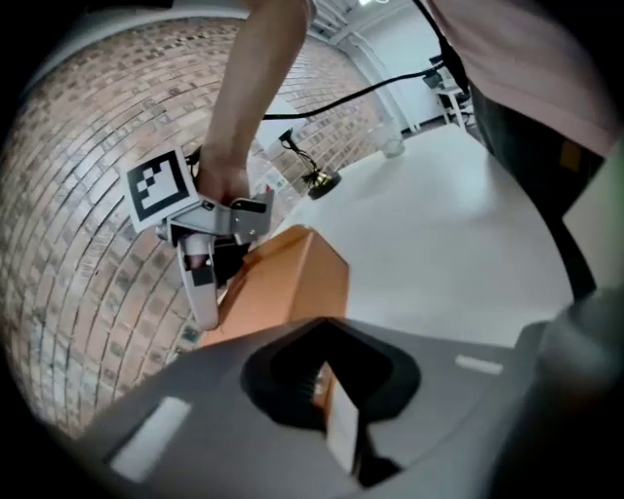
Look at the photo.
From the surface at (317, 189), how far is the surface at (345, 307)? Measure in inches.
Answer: About 14.5 inches
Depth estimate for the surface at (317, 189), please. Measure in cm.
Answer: About 42.0 centimetres
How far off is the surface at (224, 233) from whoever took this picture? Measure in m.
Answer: About 0.127 metres
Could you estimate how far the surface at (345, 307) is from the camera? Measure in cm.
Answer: About 13.6 centimetres
